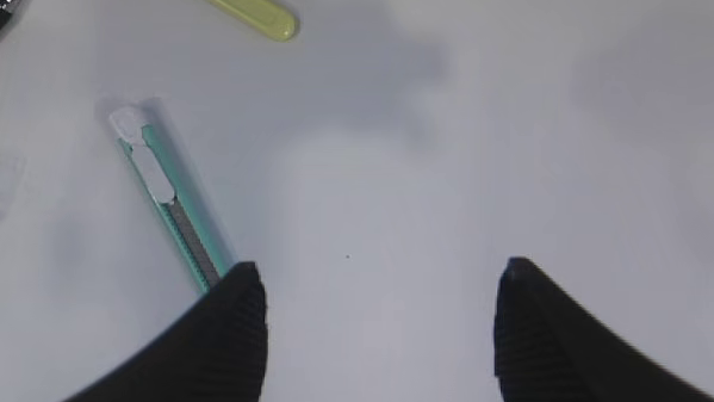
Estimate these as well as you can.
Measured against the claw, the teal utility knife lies left.
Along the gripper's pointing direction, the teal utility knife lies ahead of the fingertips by 14.7 cm.
